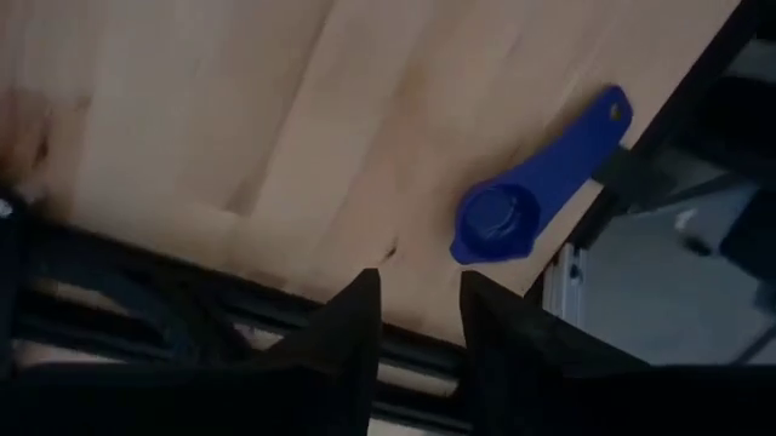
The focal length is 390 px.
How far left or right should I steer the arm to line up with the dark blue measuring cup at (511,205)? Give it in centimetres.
Close to 6.5 cm right.
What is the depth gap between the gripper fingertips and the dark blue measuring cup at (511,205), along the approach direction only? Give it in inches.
Approx. 5.5 in.
